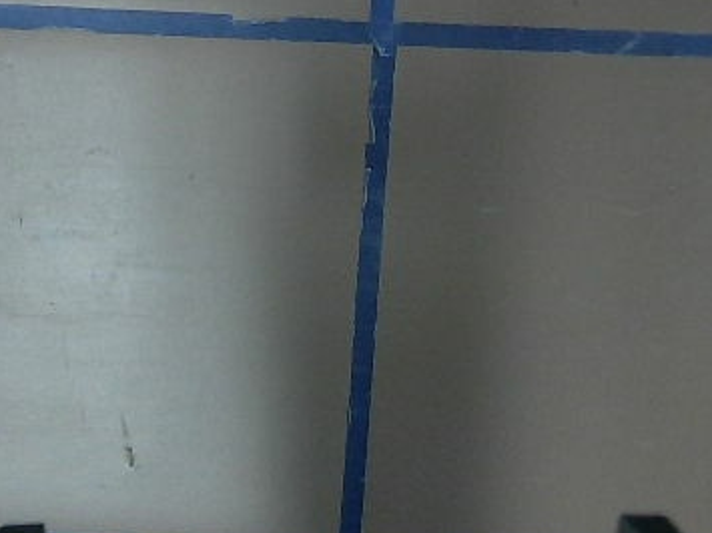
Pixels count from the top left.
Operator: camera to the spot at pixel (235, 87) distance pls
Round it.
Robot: 38 cm
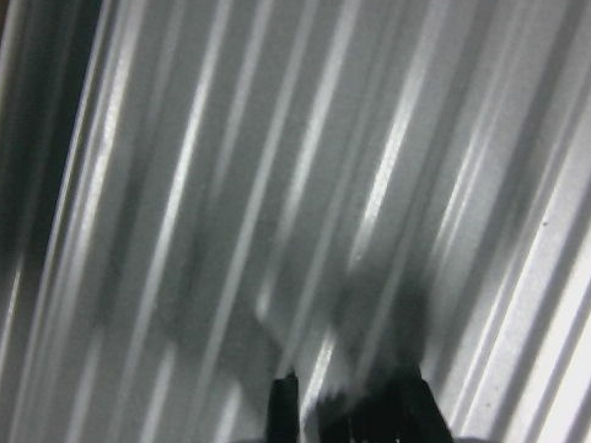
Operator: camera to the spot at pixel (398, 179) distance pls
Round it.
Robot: 15 cm
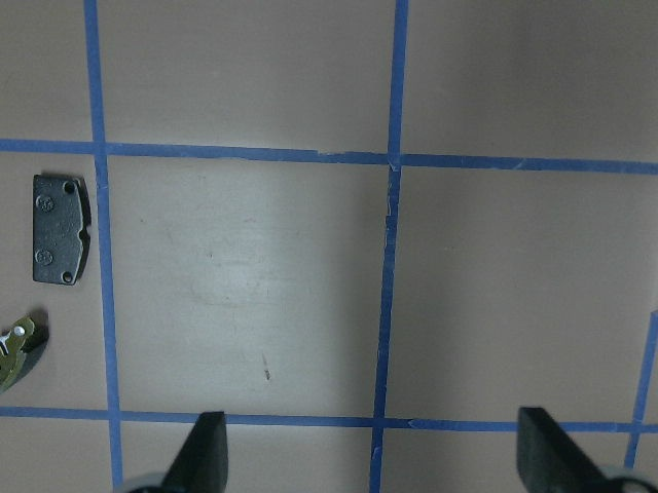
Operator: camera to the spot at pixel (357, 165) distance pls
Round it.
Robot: 39 cm
